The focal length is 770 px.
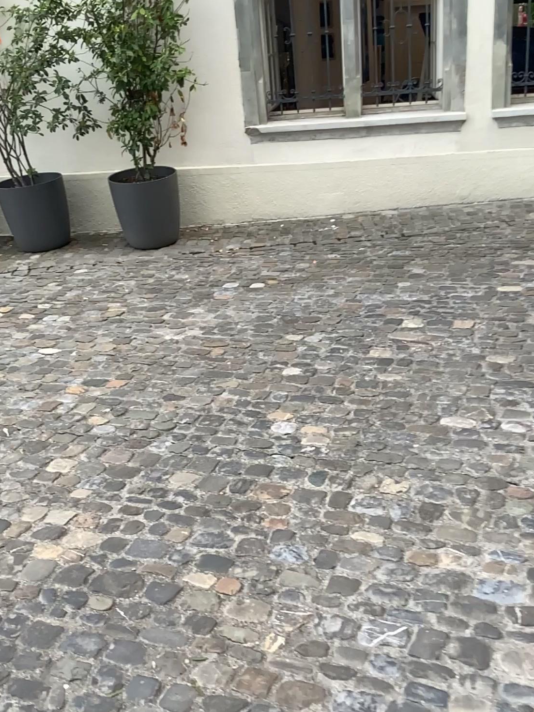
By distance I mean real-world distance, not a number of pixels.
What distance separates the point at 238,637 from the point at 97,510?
0.88m

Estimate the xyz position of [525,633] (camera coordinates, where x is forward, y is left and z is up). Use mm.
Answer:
(1921, -657, -706)

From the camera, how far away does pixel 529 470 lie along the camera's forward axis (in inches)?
102

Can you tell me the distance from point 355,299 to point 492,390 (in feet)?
4.65

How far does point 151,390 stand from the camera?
3614mm

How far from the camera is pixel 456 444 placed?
282cm

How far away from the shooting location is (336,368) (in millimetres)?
3578

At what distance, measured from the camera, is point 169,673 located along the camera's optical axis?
1.96 m

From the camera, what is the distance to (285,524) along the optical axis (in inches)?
98.5

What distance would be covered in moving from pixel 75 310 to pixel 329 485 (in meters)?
2.76

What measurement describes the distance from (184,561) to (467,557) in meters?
0.86

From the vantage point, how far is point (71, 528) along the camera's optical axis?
2.63 m

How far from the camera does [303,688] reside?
1858 millimetres

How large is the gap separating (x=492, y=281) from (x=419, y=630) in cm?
291

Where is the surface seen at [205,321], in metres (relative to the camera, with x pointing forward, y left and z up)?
(4.42, 0.35, 0.20)

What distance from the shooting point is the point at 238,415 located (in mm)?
3260

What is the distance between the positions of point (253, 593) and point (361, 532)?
416mm

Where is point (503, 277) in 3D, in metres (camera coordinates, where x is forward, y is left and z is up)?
(4.53, -1.39, 0.46)
